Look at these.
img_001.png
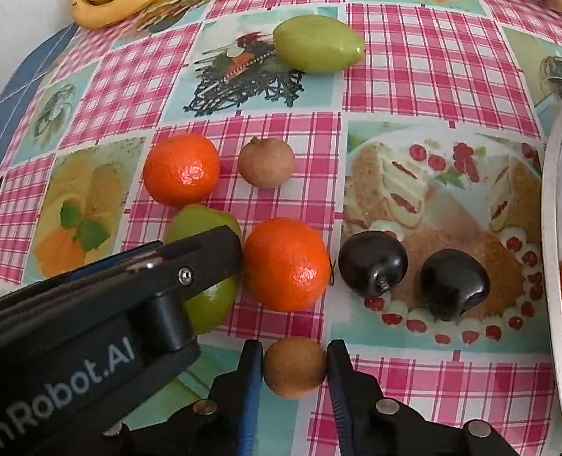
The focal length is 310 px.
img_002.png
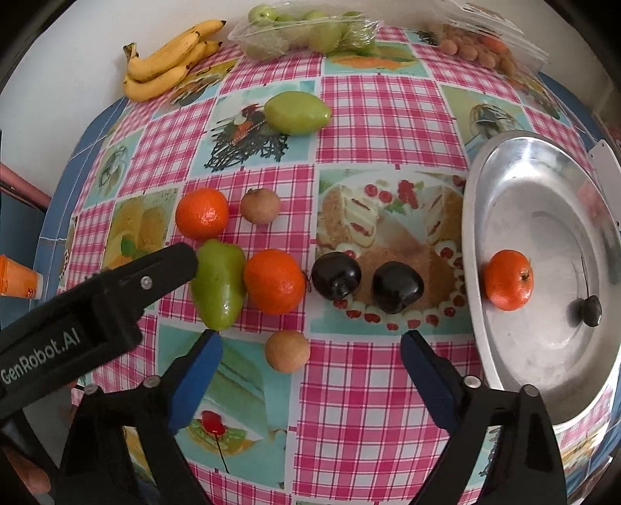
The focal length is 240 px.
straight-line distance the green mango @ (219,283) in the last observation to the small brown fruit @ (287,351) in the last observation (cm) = 5.4
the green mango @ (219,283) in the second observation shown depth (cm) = 12.7
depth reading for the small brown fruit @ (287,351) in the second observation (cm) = 12.4
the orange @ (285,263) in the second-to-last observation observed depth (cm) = 11.2
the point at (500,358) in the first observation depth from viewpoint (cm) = 10.5
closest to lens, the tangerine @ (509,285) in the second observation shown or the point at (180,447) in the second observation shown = tangerine @ (509,285) in the second observation shown
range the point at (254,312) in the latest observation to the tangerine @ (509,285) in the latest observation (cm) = 16.2
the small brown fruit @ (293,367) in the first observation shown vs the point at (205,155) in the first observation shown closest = small brown fruit @ (293,367) in the first observation shown
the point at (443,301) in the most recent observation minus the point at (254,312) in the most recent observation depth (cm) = -2.1
